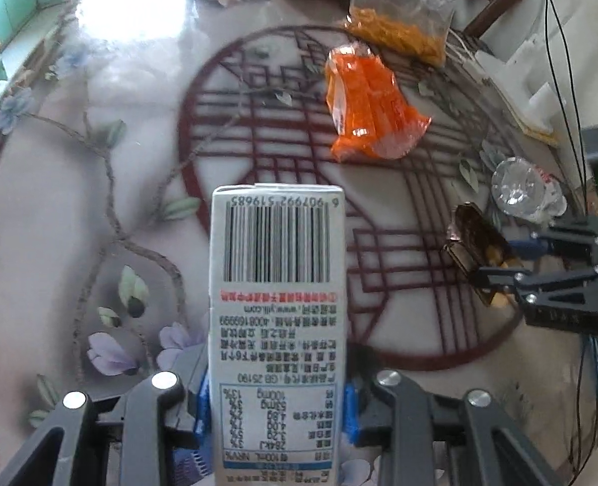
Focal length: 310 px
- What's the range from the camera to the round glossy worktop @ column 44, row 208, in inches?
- Close to 6.8 inches.
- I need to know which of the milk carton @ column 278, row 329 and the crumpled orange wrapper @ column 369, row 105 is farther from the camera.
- The crumpled orange wrapper is the farther one.
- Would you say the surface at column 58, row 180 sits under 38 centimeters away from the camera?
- Yes
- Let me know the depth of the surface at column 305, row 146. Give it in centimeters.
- It's 25.2 centimeters away.
